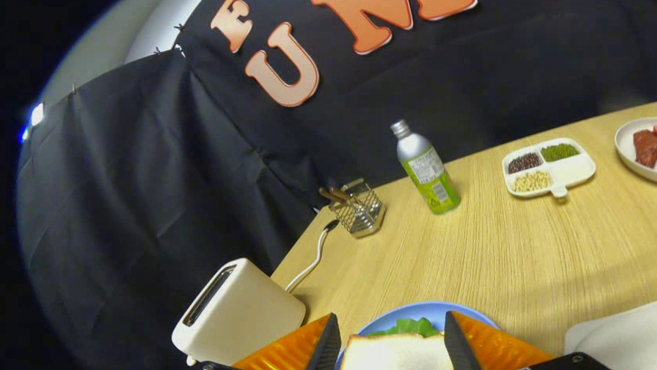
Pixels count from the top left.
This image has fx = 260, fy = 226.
**Question:** How far is the spot at pixel (505, 269) to the leafy greens at pixel (409, 327)?
**Answer:** About 141 mm

**Question:** What is the direct line distance between the spot at pixel (538, 283) and the spot at pixel (452, 69)?
**Answer:** About 581 mm

**Question:** how far away is the bench at pixel (524, 257) from the camera in this shot
**Answer:** About 228 mm

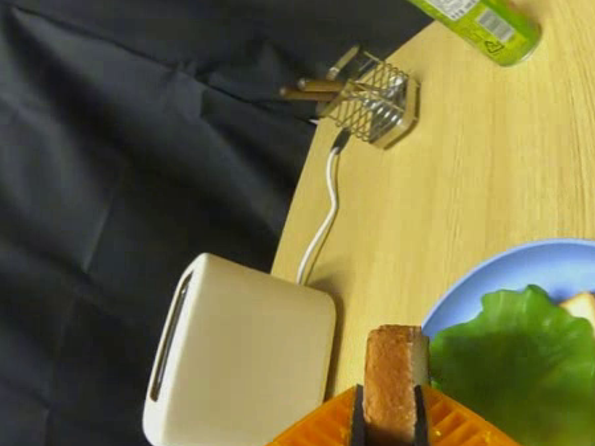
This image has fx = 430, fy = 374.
**Question:** How far is the spot at pixel (96, 78) to the cream toaster at pixel (240, 357)?
**Answer:** About 1056 mm

**Question:** What is the direct line distance between the spot at pixel (62, 237) and the green bottle at pixel (457, 0)?
**Answer:** About 1003 mm

**Question:** how far away is the green bottle at pixel (457, 0) from the camera in this shot
**Answer:** About 297 mm

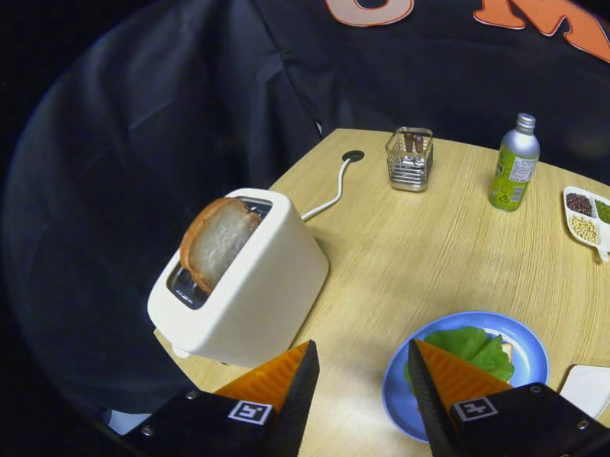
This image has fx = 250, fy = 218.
**Question:** How far is the toaster at pixel (248, 286) to the bread slice at pixel (217, 242)?
**Answer:** About 55 mm

**Question:** What is the direct line distance between the table at pixel (401, 255) and the spot at pixel (349, 303)?
**Answer:** About 115 mm

**Question:** how far away is the toaster at pixel (248, 286) from the camera in this shot
**Answer:** About 232 mm

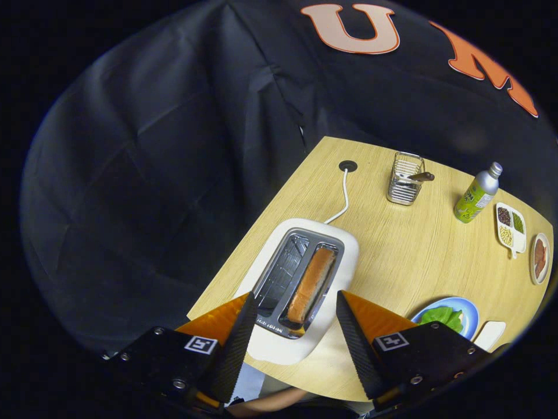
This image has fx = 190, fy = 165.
**Question:** How far is the white toaster at pixel (299, 279) to the spot at pixel (358, 119)?
**Answer:** About 764 mm

**Question:** What is the direct line distance between the spot at pixel (175, 223) and the spot at pixel (358, 187)?
**Answer:** About 622 mm

**Question:** how far away is the white toaster at pixel (299, 279) from the camera in this shot
**Answer:** About 214 mm

